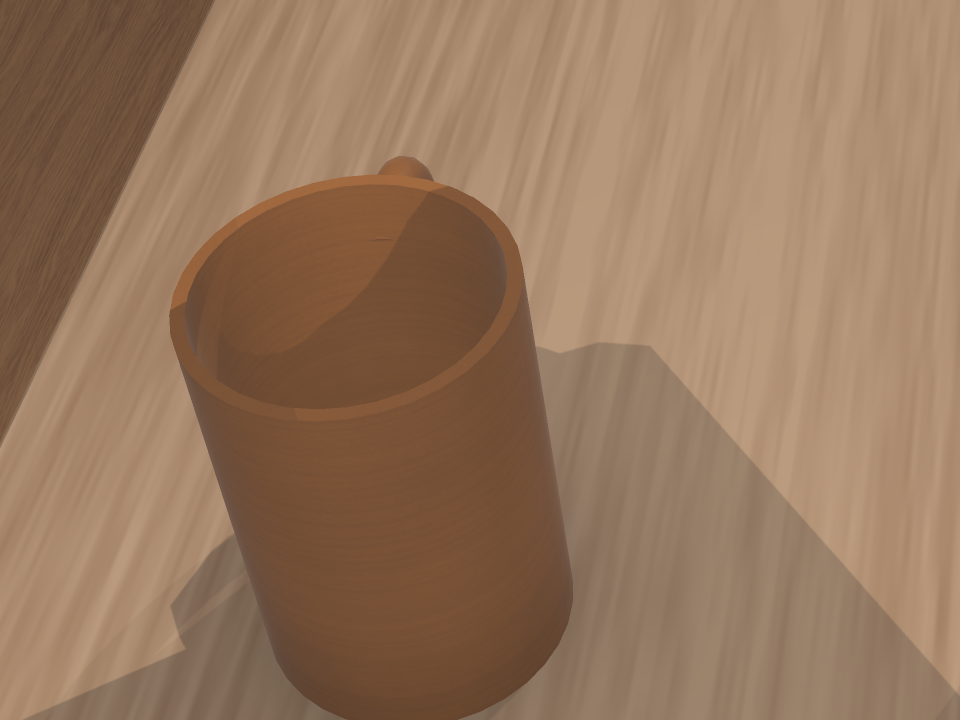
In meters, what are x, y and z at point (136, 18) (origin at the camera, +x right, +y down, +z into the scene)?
(-0.310, -0.309, 1.933)

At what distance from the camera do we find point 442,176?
1.893 feet

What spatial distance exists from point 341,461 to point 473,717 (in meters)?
0.084

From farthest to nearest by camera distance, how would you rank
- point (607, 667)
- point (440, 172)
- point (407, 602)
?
1. point (440, 172)
2. point (607, 667)
3. point (407, 602)

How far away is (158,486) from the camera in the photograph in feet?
1.670

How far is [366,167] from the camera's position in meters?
0.584

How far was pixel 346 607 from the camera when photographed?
0.423 metres

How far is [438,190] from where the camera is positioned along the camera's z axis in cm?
42.5

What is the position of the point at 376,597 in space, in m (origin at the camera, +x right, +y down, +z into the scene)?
(-0.020, 0.047, 0.419)

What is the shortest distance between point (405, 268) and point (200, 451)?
0.097m

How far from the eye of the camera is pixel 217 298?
0.427 meters

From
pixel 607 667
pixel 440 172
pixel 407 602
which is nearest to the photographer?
pixel 407 602

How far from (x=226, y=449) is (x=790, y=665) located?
0.426 feet

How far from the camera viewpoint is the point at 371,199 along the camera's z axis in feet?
1.419

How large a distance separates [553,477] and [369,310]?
5.4 centimetres

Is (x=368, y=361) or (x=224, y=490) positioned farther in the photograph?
(x=368, y=361)

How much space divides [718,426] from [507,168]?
113 millimetres

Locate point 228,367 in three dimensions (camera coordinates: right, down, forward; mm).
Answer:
(-51, 2, 437)

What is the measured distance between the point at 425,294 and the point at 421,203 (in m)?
0.026

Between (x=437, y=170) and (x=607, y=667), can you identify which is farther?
(x=437, y=170)

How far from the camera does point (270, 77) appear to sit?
619 mm

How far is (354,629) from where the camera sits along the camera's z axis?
1.403 feet

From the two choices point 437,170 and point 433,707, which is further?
point 437,170
